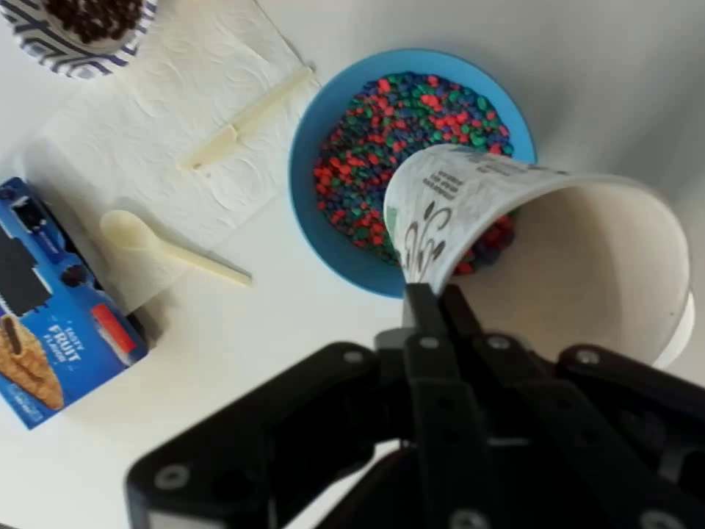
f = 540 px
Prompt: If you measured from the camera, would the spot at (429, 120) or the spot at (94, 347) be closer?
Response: Looking at the spot at (429, 120) and the spot at (94, 347), what sits nearer the lens is the spot at (429, 120).

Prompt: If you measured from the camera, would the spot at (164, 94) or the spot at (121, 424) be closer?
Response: Looking at the spot at (164, 94) and the spot at (121, 424), what sits nearer the lens is the spot at (164, 94).

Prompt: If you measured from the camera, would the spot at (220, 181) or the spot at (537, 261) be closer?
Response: Looking at the spot at (220, 181) and the spot at (537, 261), what sits nearer the lens is the spot at (537, 261).

